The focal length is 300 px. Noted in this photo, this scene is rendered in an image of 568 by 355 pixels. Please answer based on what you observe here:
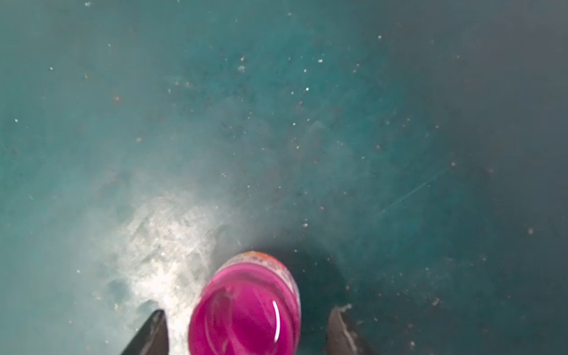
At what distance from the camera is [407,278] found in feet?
0.390

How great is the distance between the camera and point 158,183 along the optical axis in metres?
0.121

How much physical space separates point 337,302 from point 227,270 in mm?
45

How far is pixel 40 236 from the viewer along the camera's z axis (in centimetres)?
12.0

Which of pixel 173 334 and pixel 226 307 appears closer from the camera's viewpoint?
pixel 226 307

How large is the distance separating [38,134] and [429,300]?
17.3 cm

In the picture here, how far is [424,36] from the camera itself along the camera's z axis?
4.84 inches

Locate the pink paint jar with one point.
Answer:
(242,340)

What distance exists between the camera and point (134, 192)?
0.121 m

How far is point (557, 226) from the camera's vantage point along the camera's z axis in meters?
0.119

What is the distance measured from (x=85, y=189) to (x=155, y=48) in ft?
0.217

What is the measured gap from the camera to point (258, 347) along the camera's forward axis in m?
0.087

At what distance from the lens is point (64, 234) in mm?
120

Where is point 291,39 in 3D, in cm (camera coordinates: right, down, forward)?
(0.3, -5.4, 12.3)

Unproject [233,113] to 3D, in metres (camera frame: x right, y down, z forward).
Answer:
(-0.022, -0.025, 0.122)

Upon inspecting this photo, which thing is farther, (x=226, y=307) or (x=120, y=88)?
(x=120, y=88)

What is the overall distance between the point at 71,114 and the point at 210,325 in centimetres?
10.7

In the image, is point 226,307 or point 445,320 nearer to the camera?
point 226,307
